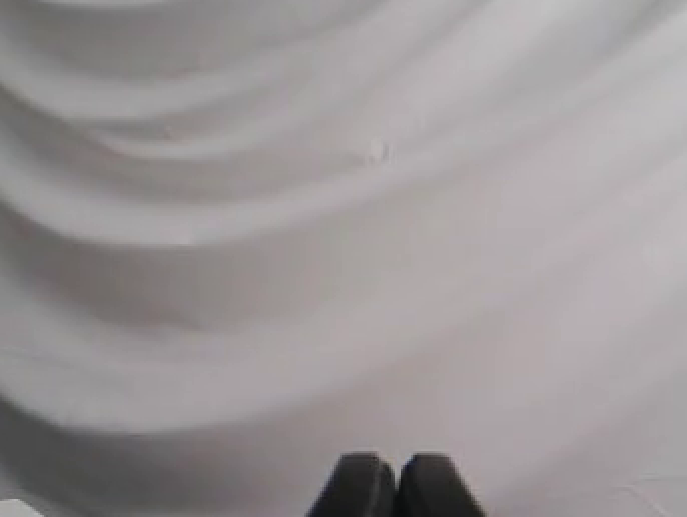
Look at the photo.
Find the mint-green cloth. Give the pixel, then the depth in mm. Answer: No mint-green cloth visible.
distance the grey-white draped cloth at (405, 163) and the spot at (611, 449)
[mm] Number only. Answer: 339
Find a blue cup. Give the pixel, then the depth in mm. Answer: Not found.
